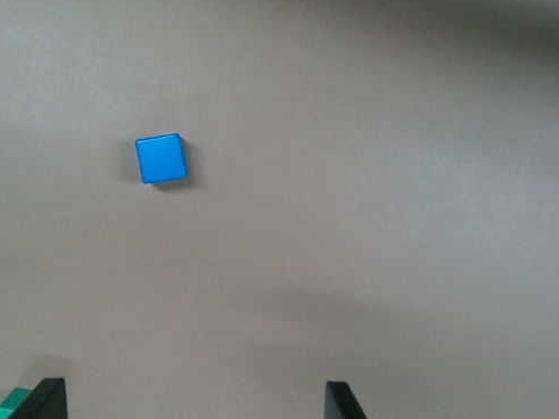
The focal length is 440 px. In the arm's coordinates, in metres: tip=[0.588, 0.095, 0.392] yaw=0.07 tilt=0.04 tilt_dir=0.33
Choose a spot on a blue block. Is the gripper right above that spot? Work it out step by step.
Blue block: pixel (162, 158)
Where the gripper would land: (206, 246)
Offset right in the picture ≈ -0.048 m
Offset up in the picture ≈ 0.107 m
Picture right, in the arm's axes = (cos(yaw), sin(yaw)) = (cos(0.07), sin(0.07)) = (0.998, 0.070)
Picture up, in the arm's axes = (-sin(yaw), cos(yaw)) = (-0.070, 0.998)
Move = offset right × picture right + offset up × picture up = -0.048 × (0.998, 0.070) + 0.107 × (-0.070, 0.998) = (-0.055, 0.103) m
Goal = tip + move = (0.588, 0.095) + (-0.055, 0.103) = (0.533, 0.198) m
Length of the move = √((-0.055)² + 0.103²) = 0.117 m
Lined up (within 0.02 m)? 0.117 ≥ 0.02, so no
